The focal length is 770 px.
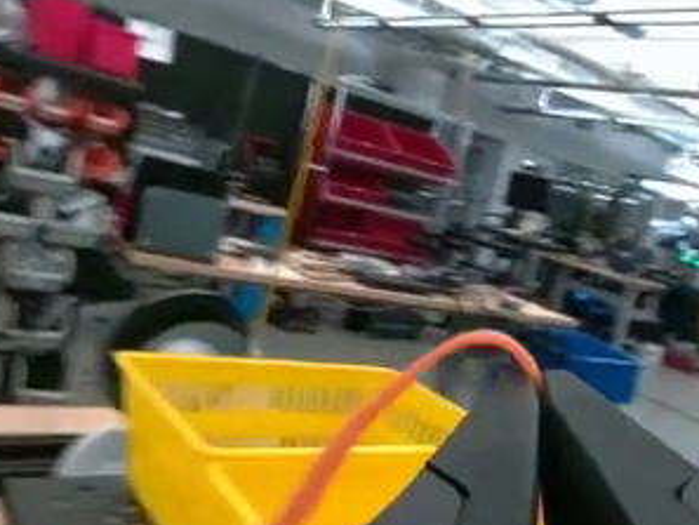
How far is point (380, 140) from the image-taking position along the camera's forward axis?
4921mm

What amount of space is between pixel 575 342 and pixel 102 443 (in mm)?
3023

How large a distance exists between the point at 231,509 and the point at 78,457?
42.1cm

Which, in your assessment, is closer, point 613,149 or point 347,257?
point 347,257

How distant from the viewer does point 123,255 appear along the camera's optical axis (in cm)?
219.2

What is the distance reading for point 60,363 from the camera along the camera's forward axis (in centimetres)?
226.0

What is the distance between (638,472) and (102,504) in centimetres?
30.6

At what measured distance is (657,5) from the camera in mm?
4385

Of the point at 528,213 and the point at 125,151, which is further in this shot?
the point at 528,213

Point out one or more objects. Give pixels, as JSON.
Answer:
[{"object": "orange rubber band", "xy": [333, 460]}]

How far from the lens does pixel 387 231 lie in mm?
4611

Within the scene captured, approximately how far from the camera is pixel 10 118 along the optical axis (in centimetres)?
206.7

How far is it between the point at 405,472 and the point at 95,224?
79.84 inches

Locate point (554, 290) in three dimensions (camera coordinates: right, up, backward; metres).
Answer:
(1.549, -0.212, -5.576)

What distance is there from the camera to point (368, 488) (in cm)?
29.4

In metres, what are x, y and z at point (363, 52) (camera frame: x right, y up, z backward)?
(0.117, 1.444, -5.301)

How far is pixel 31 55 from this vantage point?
2056mm

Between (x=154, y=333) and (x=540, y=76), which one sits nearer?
(x=154, y=333)
